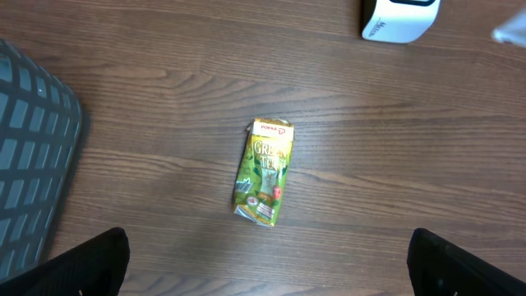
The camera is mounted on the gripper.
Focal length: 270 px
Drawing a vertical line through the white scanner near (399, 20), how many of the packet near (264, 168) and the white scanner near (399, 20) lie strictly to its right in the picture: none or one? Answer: none
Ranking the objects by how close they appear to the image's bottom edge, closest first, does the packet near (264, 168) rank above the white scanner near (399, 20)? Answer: yes
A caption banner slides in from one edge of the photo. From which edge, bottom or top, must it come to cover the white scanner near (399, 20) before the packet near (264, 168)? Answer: top
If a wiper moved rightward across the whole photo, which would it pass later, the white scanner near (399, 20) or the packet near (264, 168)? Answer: the white scanner
